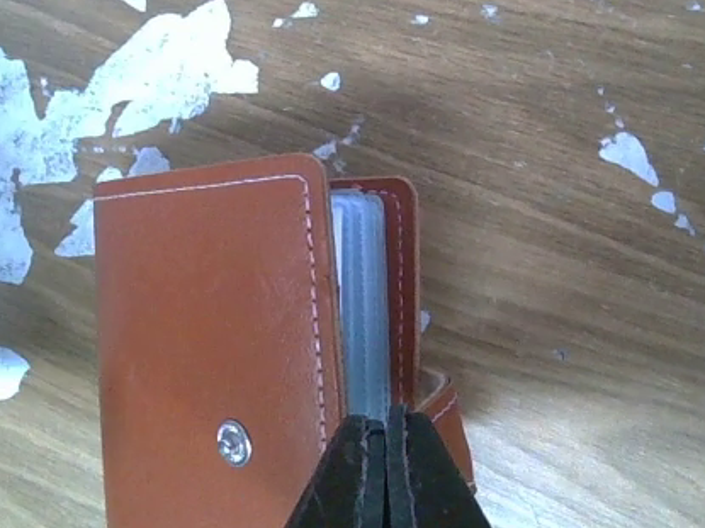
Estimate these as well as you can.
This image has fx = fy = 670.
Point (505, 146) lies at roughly 14.2 cm from the camera.
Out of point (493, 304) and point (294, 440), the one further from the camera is point (493, 304).
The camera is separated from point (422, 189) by 14.8 cm.
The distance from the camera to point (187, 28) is 16.2 cm.
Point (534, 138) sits 14.0 cm from the camera.
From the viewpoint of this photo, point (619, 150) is 13.5 cm away.
